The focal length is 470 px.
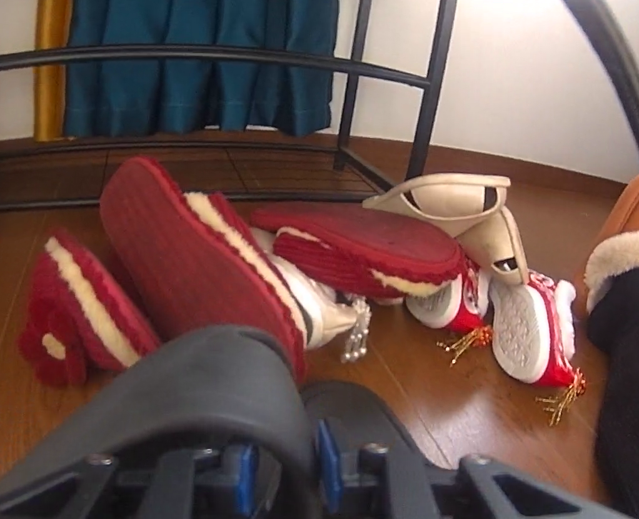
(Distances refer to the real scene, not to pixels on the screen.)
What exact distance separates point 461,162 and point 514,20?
0.474m

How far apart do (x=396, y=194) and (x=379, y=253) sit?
5.34 inches

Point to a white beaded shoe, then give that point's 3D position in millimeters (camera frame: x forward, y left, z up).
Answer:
(327, 312), at (396, -7, -45)

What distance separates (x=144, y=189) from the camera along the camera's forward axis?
16.82 inches

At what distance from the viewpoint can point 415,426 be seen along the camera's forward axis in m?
0.390

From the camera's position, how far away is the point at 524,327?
0.467 meters

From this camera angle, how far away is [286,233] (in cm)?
50.4

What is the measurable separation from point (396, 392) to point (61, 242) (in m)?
0.351

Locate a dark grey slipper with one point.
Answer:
(214, 387)

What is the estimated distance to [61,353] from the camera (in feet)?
1.137

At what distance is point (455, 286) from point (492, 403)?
5.14 inches

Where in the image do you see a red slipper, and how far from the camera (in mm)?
(77, 312), 327 mm

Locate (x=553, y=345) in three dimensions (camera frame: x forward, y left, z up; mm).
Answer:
(442, -248, -83)

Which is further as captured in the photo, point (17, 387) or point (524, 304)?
point (524, 304)

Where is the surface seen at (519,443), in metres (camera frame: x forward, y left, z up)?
(0.386, -0.193, -0.167)

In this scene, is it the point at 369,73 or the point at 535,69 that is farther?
the point at 535,69

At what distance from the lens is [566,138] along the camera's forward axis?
4.670ft

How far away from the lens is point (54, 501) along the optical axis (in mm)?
69

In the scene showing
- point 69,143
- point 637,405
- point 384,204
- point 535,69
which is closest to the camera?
point 637,405

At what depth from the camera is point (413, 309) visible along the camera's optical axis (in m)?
0.542

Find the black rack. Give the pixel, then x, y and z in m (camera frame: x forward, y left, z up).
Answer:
[182, 52], at (0.557, 0.174, 0.278)
